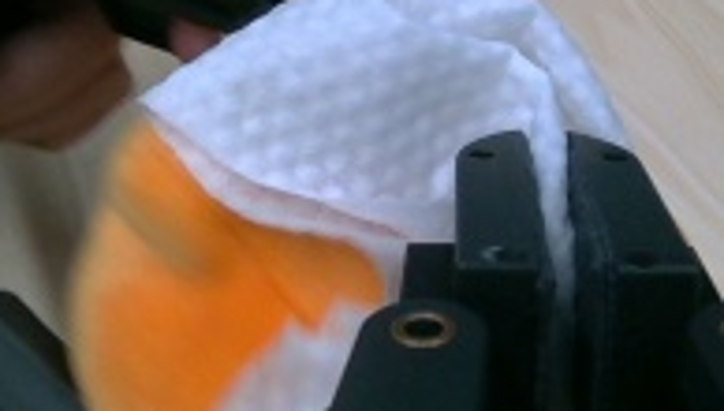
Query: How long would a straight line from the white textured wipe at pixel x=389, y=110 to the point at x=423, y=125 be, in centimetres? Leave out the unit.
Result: 0.5
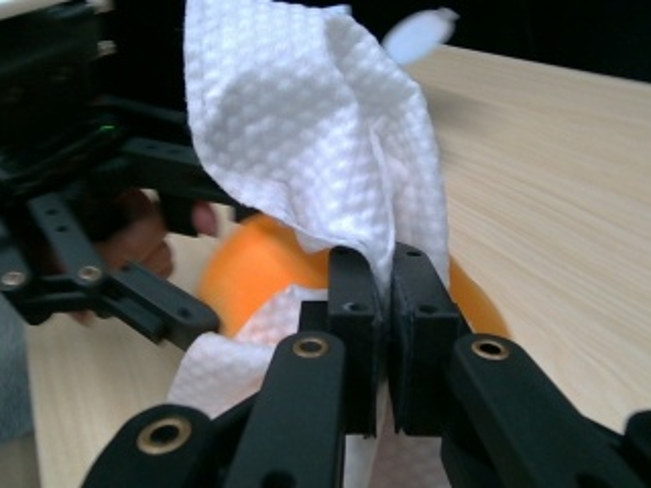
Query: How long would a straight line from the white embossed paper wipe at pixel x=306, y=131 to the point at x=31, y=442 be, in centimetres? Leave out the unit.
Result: 35.8
